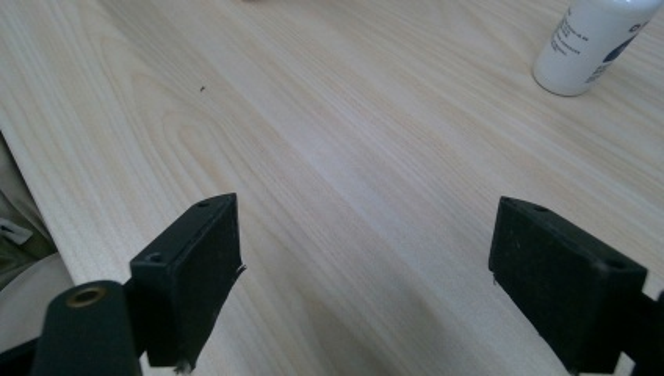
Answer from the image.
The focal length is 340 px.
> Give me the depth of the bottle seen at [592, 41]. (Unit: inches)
6.1 in.
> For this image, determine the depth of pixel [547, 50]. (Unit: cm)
17.5 cm.
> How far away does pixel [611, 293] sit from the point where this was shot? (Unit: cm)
6.1 cm.
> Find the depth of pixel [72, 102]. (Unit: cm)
18.3 cm.
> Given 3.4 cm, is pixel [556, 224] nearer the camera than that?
No.
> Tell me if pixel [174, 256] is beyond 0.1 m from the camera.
No.
